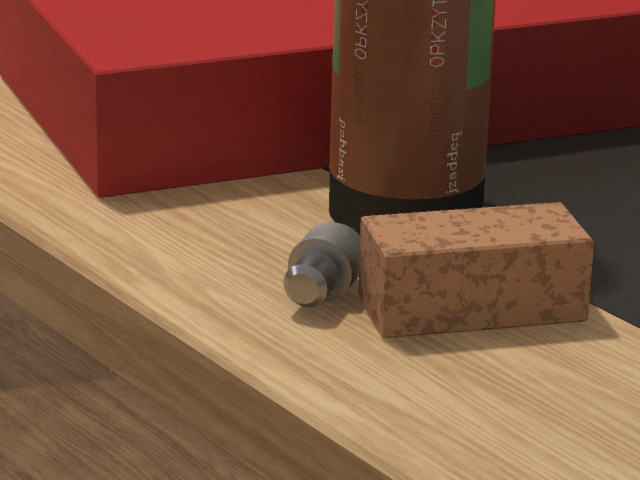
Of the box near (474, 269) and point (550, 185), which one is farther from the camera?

Point (550, 185) is farther.

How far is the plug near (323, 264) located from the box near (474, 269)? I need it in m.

Estimated: 0.045 metres.

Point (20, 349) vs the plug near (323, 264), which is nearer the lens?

That would be the plug near (323, 264).

